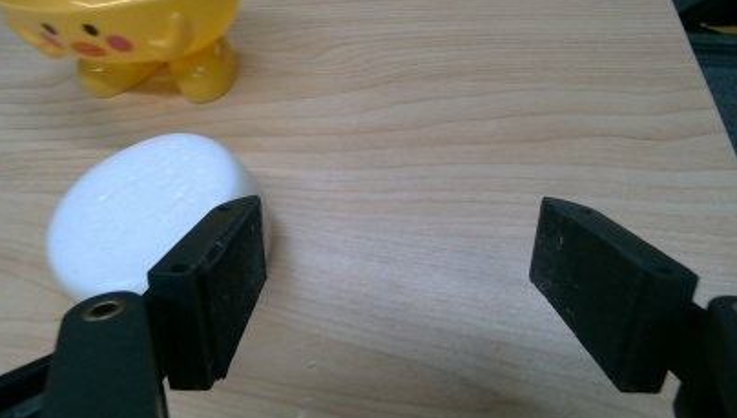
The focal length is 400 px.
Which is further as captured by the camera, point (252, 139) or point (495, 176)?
point (252, 139)

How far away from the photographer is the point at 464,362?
4.81 inches

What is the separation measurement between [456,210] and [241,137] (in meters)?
0.105

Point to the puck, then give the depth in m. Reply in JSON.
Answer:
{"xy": [150, 212], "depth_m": 0.120}

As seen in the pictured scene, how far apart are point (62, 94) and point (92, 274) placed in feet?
0.553

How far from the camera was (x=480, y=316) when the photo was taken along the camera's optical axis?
0.424 feet

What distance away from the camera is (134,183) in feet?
0.415

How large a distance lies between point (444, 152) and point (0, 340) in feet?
0.598

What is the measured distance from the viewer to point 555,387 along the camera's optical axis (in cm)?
11.6

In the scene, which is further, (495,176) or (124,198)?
(495,176)

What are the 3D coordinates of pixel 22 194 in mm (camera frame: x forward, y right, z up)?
(182, -160, 7)

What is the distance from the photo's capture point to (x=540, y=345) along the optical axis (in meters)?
0.122

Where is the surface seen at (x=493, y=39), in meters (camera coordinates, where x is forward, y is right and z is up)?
(0.205, 0.065, 0.088)

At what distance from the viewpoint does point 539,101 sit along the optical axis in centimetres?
17.8

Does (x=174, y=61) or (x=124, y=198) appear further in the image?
(x=174, y=61)

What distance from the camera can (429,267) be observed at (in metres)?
0.140

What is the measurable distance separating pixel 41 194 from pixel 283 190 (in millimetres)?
116

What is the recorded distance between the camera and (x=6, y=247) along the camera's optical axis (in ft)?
0.545
